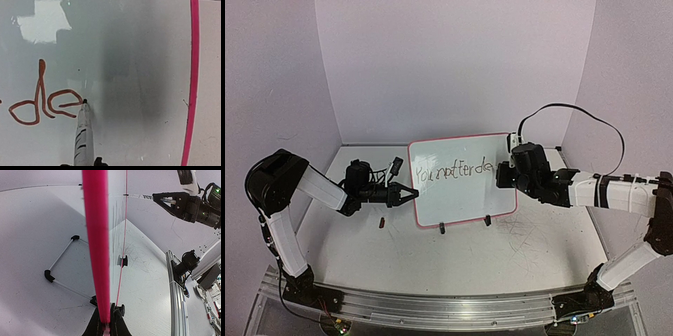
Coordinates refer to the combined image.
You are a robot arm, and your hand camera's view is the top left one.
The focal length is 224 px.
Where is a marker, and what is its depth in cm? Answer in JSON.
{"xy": [82, 139], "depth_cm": 11.5}
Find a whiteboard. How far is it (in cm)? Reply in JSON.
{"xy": [194, 35], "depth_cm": 14.0}
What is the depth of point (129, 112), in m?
0.160
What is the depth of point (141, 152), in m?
0.172
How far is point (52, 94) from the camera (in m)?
0.158
